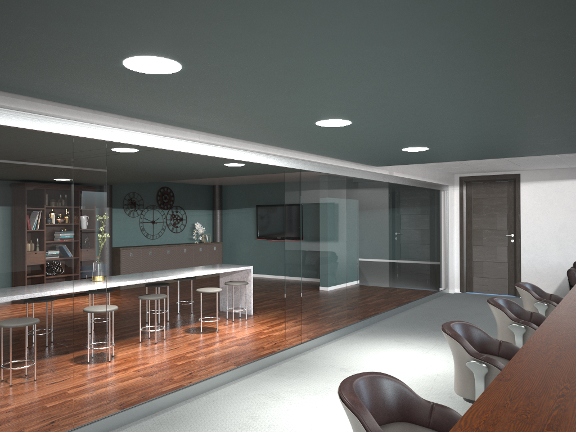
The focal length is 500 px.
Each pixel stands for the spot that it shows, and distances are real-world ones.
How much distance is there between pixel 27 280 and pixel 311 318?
310cm

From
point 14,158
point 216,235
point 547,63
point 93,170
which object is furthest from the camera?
point 216,235

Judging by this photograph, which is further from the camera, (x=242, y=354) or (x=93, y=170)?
(x=242, y=354)

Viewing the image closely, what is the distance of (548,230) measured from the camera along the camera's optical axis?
8.38m

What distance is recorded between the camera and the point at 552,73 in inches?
90.5

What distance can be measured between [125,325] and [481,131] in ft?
16.1

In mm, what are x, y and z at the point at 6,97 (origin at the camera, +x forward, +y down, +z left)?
(2630, -624, 1484)

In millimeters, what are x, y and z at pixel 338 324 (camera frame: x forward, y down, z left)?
(5770, 1253, -589)

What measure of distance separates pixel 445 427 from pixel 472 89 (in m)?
1.65

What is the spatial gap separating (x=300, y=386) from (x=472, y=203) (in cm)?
625

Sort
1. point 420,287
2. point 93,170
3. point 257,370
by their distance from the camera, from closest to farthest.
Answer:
point 93,170
point 257,370
point 420,287

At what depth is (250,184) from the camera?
12.0 meters

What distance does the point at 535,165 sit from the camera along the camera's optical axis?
779 centimetres

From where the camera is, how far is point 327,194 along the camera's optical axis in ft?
18.3

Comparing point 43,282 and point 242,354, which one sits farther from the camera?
point 242,354

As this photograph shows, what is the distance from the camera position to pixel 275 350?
17.0 ft

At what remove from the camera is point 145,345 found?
17.9 feet

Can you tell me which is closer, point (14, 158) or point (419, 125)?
point (14, 158)

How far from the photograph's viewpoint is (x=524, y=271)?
8.58 meters

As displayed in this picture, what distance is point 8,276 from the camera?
2.72 metres

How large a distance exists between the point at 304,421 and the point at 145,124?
2276 mm

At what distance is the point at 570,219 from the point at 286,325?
579cm

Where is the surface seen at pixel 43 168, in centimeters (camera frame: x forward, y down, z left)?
(288, -27, 142)
